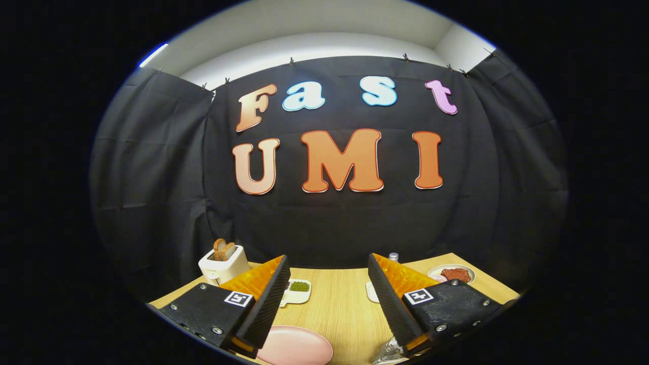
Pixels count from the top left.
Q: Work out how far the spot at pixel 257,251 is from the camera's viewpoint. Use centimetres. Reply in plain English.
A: About 82.8 centimetres from the camera.
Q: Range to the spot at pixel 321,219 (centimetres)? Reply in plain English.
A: 75.5 centimetres from the camera.
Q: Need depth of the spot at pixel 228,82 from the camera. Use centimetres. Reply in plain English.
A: It's roughly 80.9 centimetres from the lens.
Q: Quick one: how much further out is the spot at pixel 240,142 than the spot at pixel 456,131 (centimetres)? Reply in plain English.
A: Estimated 17.4 centimetres.
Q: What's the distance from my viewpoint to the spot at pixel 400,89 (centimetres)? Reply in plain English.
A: I'd estimate 66.1 centimetres.
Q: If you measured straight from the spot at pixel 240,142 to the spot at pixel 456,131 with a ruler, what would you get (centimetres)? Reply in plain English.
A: Around 117.9 centimetres.
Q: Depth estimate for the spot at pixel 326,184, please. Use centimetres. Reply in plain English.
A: Around 74.2 centimetres.
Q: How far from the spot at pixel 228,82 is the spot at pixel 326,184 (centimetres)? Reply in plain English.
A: Approximately 115.7 centimetres.
